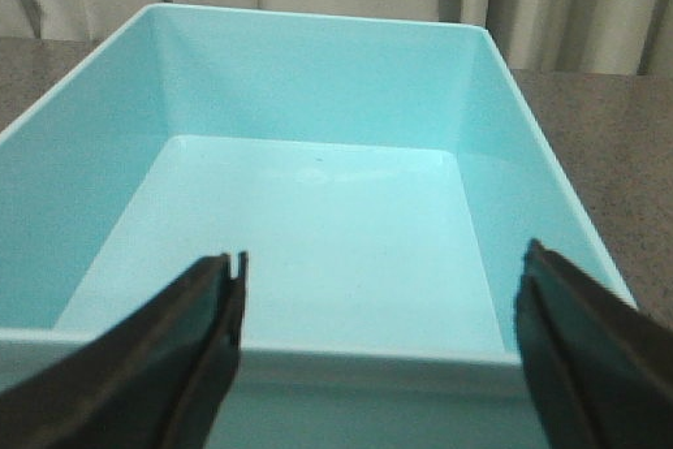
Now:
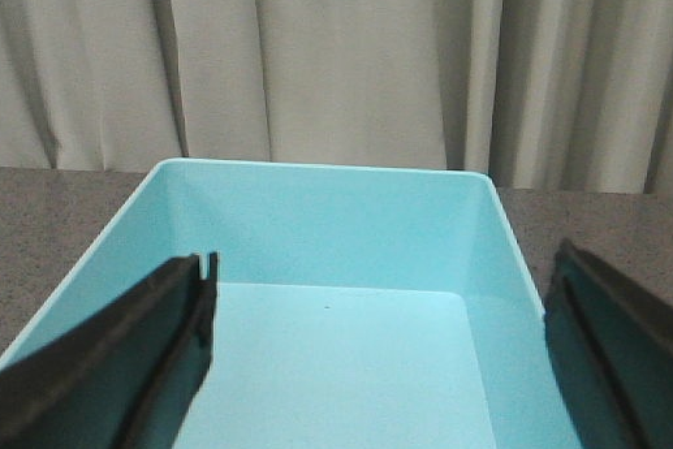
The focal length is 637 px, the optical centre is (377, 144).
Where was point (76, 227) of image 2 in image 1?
hidden
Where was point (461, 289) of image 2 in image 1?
[456, 147]
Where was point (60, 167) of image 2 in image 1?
[45, 36]
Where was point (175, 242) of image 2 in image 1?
[163, 91]
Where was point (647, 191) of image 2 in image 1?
[641, 76]
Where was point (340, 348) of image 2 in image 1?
[331, 192]
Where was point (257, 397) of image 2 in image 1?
[248, 229]
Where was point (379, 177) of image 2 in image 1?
[372, 28]
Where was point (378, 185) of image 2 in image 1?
[370, 36]
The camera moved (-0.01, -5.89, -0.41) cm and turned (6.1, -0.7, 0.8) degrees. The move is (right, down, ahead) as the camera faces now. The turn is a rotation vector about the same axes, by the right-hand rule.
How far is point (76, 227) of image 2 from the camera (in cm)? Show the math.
Match in image 1: hidden, so can't triangulate
Depth ≈ 57.7 cm
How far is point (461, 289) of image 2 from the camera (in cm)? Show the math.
Match in image 1: (456, 147)
Lens distortion: small
With the camera's turn undone = (456, 147) rotated by (-6.1, 0.7, -0.8) degrees = (465, 214)
Disparity in y = 214 − 289 = -75 px
Pixels from centre = 214 − 144 = 70 px
Depth = (focal length × move down − pixels from centre × move ahead) / disparity = (637 × (-5.89) − 70 × (-0.41)) / (-75) = (-3751.93 − (-28.7)) / (-75) = -3723.23 / (-75) = 49.6 cm
